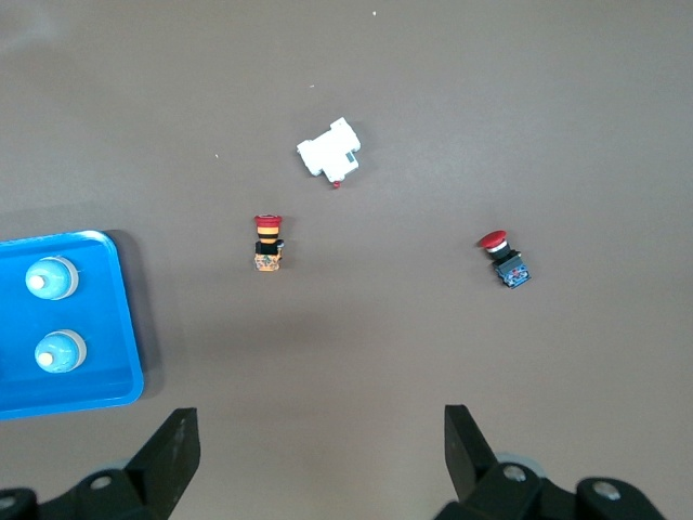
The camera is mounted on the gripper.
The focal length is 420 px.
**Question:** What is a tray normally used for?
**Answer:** Holding or carrying items

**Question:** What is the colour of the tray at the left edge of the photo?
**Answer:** Blue

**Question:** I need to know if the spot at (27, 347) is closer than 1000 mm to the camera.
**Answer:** yes

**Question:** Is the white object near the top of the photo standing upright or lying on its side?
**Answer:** Lying on its side

